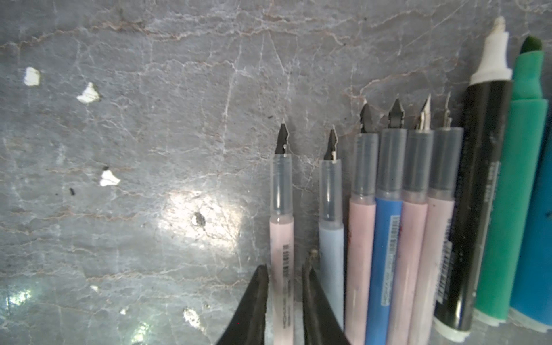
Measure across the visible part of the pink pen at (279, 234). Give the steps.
True size ≈ 1.2 cm
Endpoints: (269, 234), (293, 234)
Size in the image = 293 - 269 = 24 px
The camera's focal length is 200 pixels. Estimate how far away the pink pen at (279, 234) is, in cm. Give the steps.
Distance = focal length * true size / size in the image = 200 * 1.2 / 24 = 10.0 cm
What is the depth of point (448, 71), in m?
0.094
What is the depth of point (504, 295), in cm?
8.8
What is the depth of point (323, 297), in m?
0.075
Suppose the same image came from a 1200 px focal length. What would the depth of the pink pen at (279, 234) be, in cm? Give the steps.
Distance = focal length * true size / size in the image = 1200 * 1.2 / 24 = 60.0 cm
